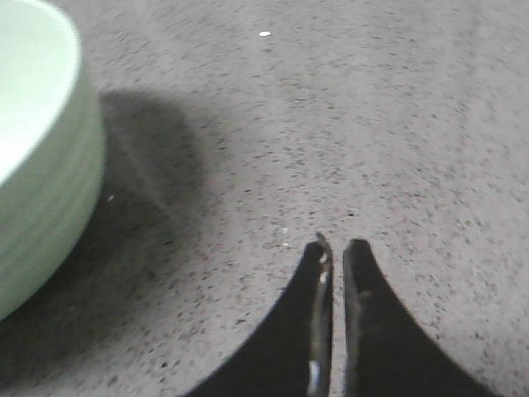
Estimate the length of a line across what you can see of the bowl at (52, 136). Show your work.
Physical span ≈ 12.5 cm
Edge pixels: (52, 5), (52, 274)
Apparent span = 274 - 5 = 269 px
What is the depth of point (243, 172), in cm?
28.7
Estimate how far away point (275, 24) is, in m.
0.39
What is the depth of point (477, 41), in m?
0.35
